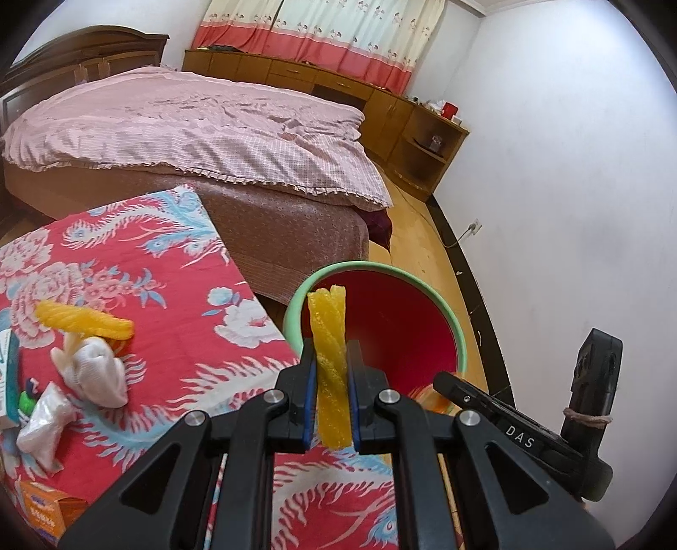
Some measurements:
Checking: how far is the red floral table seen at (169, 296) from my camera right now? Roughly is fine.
Roughly 21 centimeters.
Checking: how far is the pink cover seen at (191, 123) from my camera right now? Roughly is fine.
Roughly 63 centimeters.
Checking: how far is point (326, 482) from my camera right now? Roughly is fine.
Roughly 15 centimeters.
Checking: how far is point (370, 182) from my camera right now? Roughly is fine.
Roughly 65 centimeters.
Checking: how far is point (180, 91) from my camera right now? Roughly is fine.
Roughly 101 centimeters.
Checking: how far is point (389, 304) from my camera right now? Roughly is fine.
Roughly 41 centimeters.
